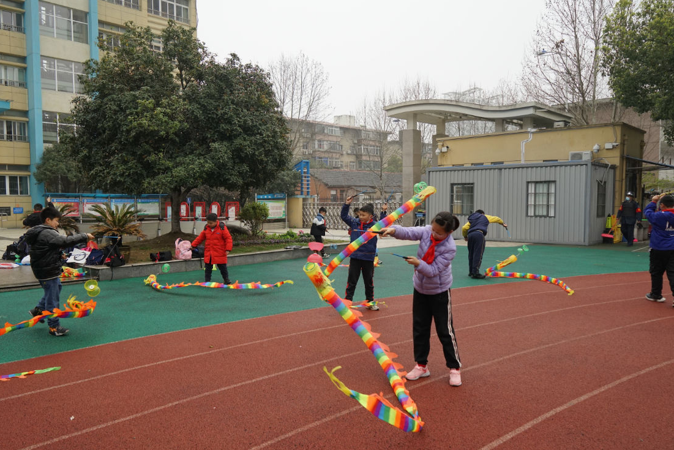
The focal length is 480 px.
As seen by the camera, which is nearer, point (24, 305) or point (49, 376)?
point (49, 376)

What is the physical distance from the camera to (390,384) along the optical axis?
4.84 m

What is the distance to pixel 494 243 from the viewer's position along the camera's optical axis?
817 inches

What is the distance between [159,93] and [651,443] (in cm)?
1638

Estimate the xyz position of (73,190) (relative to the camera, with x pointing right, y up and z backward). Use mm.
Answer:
(-18234, 2407, -32416)

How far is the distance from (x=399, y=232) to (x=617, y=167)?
2007 cm

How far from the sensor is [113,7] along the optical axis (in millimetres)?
35536

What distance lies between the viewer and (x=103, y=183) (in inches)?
641

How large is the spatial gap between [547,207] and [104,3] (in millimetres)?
33752

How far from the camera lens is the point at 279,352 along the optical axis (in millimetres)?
6077

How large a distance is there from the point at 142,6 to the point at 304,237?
94.1ft

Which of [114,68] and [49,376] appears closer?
[49,376]

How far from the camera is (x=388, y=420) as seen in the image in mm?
3617

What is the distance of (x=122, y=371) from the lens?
536 centimetres

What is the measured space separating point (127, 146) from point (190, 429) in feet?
45.5

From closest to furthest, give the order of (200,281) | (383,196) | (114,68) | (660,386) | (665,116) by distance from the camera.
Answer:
(660,386), (200,281), (114,68), (665,116), (383,196)

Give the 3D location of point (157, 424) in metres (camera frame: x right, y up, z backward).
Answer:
(-1.55, -1.71, -4.04)

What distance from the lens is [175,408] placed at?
4366 millimetres

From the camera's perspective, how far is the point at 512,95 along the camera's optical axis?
40.1m

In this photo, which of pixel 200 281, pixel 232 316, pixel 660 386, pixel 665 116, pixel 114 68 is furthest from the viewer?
pixel 665 116

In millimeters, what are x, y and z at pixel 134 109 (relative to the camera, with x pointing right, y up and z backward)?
(-6503, 3708, -15154)

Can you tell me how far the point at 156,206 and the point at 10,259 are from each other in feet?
34.8

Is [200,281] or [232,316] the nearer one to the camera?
[232,316]
